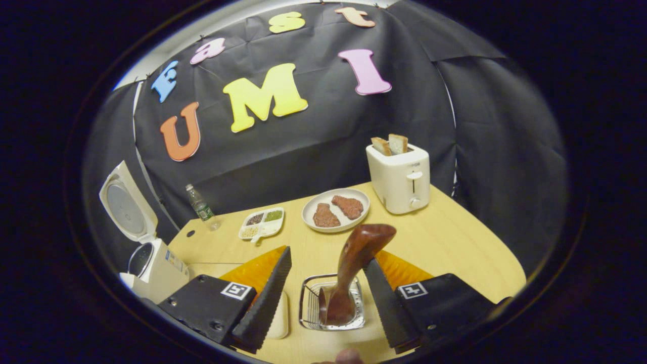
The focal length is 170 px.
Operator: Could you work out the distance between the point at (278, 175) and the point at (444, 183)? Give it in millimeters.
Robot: 895 mm
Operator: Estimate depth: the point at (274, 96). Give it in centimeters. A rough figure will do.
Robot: 56 cm
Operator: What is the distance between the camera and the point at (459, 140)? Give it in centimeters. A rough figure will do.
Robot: 61 cm
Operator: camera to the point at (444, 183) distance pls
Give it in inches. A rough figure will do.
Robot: 29 in
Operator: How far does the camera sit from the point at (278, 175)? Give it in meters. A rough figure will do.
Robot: 0.67 m
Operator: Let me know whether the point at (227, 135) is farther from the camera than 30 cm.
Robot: yes
